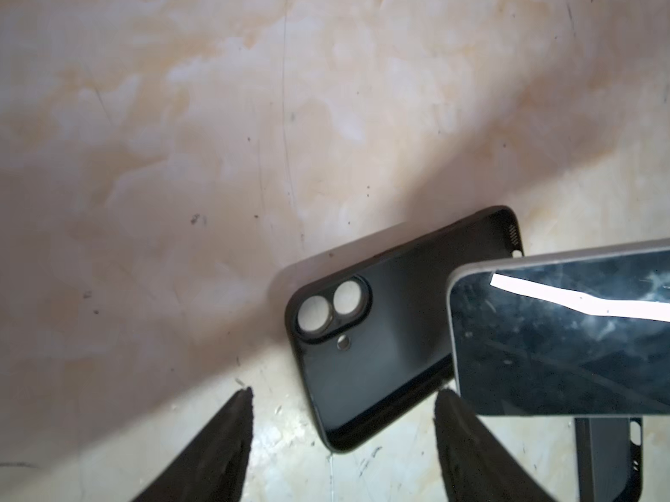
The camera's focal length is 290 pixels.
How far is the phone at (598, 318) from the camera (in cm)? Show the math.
Real span ≈ 6.5 cm
Endpoints: (598, 249), (599, 415)
Apparent span = √((599 − 598)² + (415 − 249)²) = 166 px
Depth = focal length × real span ÷ apparent span = 290 × 6.5 ÷ 166 = 11.4 cm
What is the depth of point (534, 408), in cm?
11.8
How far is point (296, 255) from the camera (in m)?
0.129
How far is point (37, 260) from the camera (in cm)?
9.3
